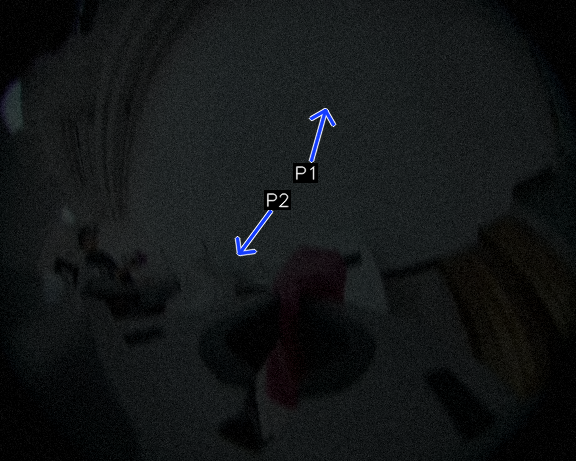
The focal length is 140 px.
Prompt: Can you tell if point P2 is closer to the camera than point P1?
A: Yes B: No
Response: B

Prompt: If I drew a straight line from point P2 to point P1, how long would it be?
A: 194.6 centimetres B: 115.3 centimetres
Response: B

